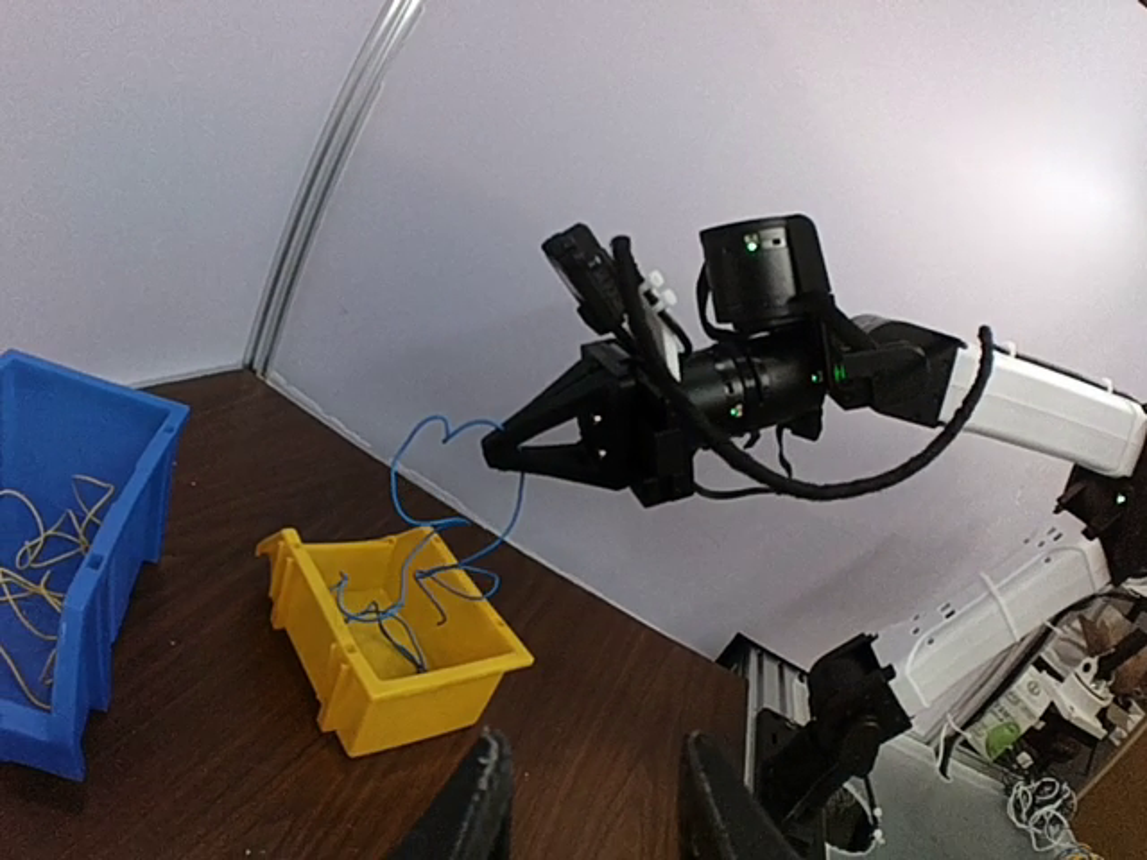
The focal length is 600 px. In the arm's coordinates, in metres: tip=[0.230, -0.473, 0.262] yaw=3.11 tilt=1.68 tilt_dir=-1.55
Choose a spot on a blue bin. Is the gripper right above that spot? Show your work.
Blue bin: at (68, 421)
Where the gripper would land: below the picture
Offset right in the picture: about -0.328 m
Offset up in the picture: about 0.223 m
Picture right, in the arm's axes = (cos(yaw), sin(yaw)) = (cos(3.11), sin(3.11)) = (-1.000, 0.032)
Picture up, in the arm's axes = (-sin(yaw), cos(yaw)) = (-0.032, -1.000)
Move = offset right * picture right + offset up * picture up = -0.328 * (-1.000, 0.032) + 0.223 * (-0.032, -1.000) = (0.321, -0.233) m
Target = tip + move = (0.230, -0.473) + (0.321, -0.233) = (0.551, -0.706) m
Distance to move = sqrt(0.321^2 + (-0.233)^2) = 0.397 m
Lined up (within 0.02 m)? 0.397 >= 0.02, so no
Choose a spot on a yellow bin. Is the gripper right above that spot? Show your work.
Yellow bin: at (377, 703)
Where the gripper would land: below the picture
Offset right in the picture: about -0.045 m
Offset up in the picture: about 0.155 m
Picture right, in the arm's axes = (cos(yaw), sin(yaw)) = (cos(3.11), sin(3.11)) = (-1.000, 0.032)
Picture up, in the arm's axes = (-sin(yaw), cos(yaw)) = (-0.032, -1.000)
Move = offset right * picture right + offset up * picture up = -0.045 * (-1.000, 0.032) + 0.155 * (-0.032, -1.000) = (0.040, -0.156) m
Target = tip + move = (0.230, -0.473) + (0.040, -0.156) = (0.270, -0.629) m
Distance to move = sqrt(0.040^2 + (-0.156)^2) = 0.161 m
Lined up (within 0.02 m)? 0.161 >= 0.02, so no
